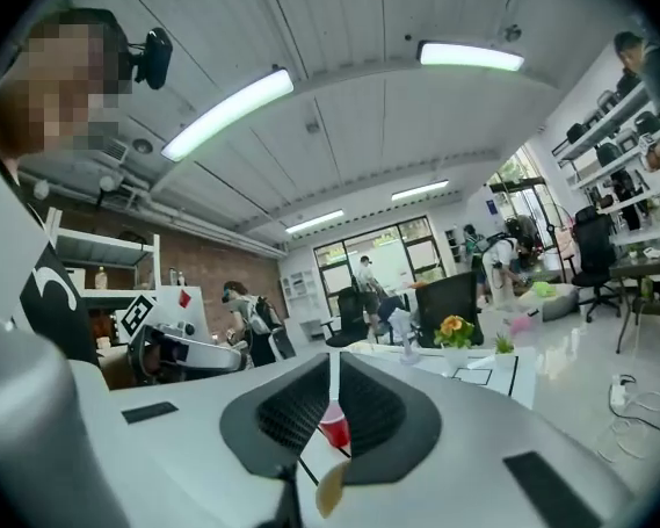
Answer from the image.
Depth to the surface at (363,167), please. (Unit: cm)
Its depth is about 260.4cm.
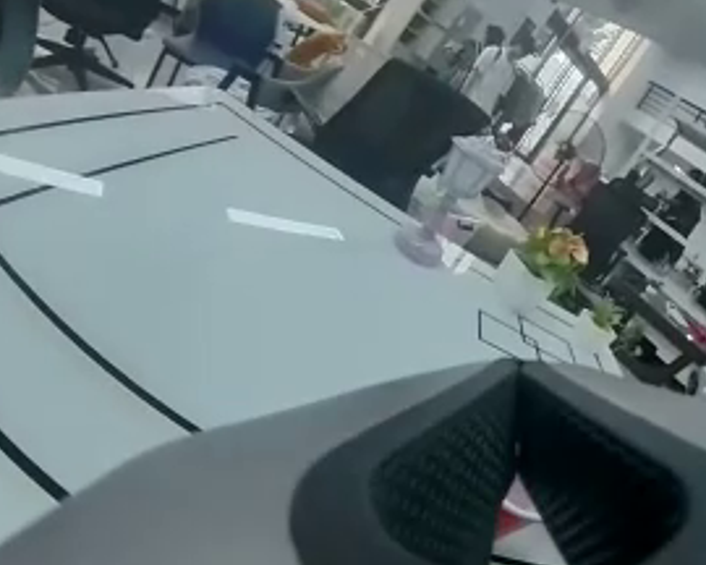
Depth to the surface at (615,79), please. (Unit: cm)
Its depth is about 300.9cm.
